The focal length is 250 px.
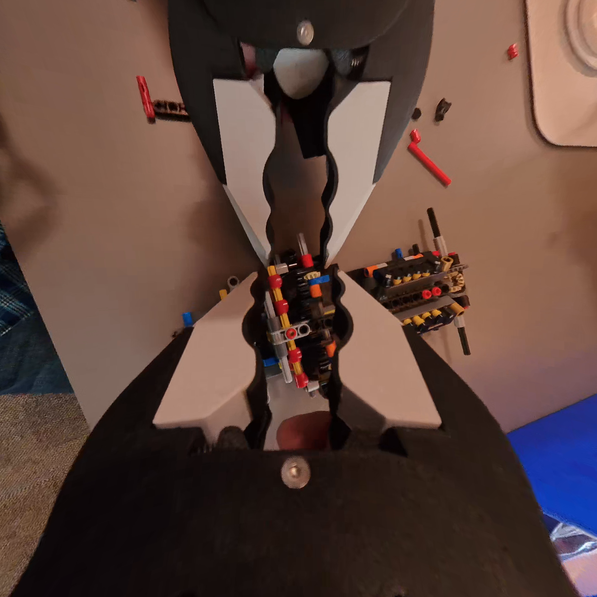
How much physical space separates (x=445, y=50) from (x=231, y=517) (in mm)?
327

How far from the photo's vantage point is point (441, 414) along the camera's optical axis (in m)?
0.06

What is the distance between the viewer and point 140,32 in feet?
0.51

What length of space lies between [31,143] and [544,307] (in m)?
0.41

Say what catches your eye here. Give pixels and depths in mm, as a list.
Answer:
- white tray (565, 80): 240 mm

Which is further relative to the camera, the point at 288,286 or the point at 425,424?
the point at 288,286

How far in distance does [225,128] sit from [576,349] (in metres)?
0.36

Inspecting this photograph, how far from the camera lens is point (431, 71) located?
20.8cm

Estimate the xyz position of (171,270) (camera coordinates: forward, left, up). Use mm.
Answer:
(162, 82, 18)

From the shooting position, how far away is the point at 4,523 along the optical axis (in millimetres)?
742

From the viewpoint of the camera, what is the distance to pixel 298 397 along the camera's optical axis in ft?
0.60

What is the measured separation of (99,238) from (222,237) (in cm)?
7.2

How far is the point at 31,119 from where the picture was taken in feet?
0.47

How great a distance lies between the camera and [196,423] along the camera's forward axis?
0.06 m

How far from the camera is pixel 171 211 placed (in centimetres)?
16.2

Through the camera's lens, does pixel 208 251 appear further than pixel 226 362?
Yes

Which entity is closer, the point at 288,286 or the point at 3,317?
the point at 288,286

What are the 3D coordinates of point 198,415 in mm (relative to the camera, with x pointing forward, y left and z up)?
(63, 25, -30)
